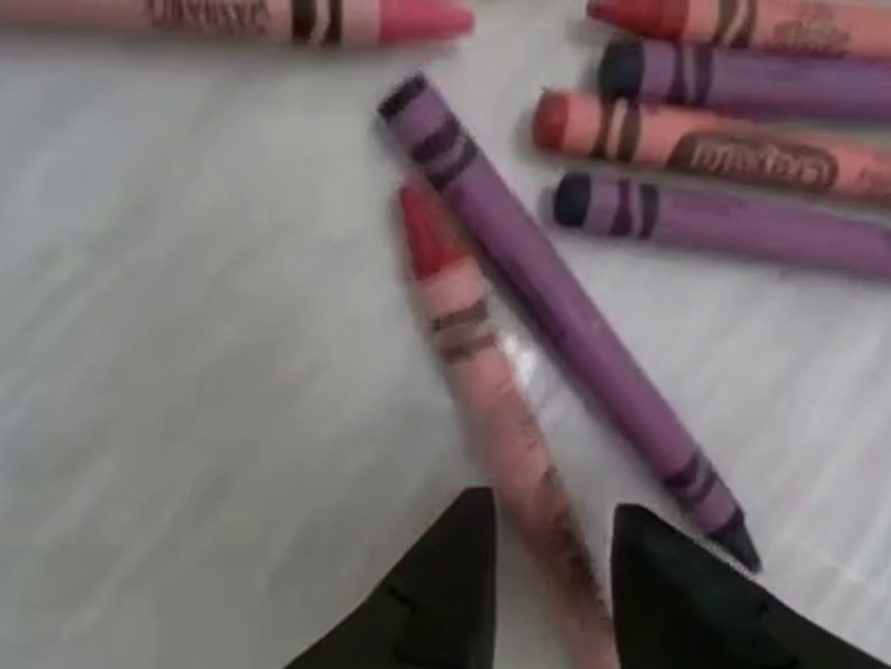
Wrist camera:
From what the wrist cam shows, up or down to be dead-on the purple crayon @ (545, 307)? up
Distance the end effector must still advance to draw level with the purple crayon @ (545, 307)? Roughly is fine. roughly 1 centimeter
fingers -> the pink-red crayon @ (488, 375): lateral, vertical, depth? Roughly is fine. left by 1 centimeter, up by 2 centimeters, forward by 1 centimeter
